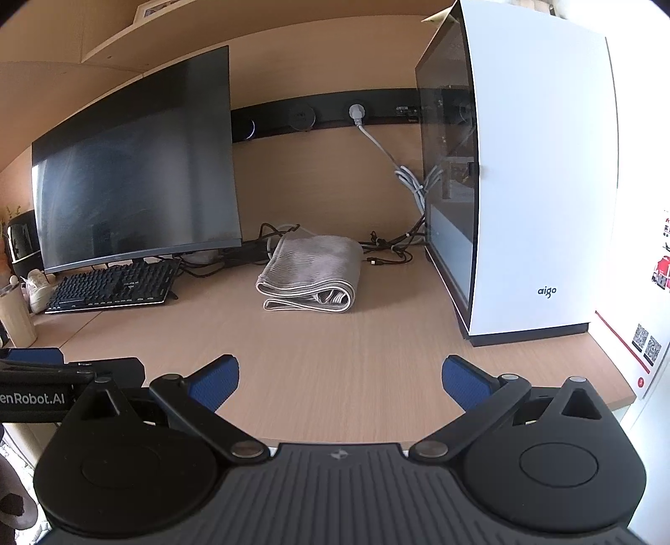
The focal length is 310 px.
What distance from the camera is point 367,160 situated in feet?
2.20

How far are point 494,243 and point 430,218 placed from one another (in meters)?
0.31

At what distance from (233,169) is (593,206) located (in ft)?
1.87

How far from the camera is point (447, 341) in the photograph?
0.39 metres

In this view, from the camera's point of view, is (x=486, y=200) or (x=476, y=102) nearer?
(x=476, y=102)

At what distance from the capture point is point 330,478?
0.05m

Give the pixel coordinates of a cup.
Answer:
(17, 315)

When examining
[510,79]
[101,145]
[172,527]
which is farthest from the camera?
[101,145]

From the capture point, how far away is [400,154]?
2.155 feet

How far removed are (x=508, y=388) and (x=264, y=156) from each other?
73.4cm

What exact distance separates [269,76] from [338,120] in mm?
203

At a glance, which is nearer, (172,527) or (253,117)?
(172,527)

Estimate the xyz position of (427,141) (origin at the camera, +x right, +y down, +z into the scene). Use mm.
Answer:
(168, -277, 528)

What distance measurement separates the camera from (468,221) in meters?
0.33

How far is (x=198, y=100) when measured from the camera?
478mm

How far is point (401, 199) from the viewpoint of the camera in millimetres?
701

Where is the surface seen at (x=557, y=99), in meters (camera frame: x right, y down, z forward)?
(0.236, -0.205, 0.230)

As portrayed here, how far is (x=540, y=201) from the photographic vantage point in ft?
0.93
